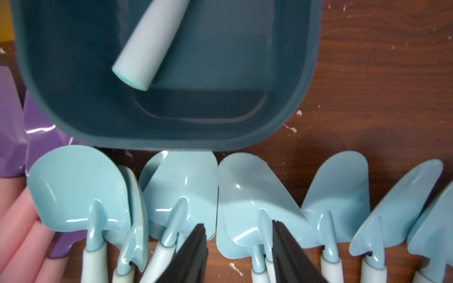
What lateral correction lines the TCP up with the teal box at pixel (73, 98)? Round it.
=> 12 cm to the left.
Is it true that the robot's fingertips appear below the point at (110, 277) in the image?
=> No.
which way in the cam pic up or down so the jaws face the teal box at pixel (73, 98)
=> Up.
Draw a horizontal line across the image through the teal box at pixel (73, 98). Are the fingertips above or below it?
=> Below.
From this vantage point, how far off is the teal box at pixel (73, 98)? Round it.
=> 12 cm.
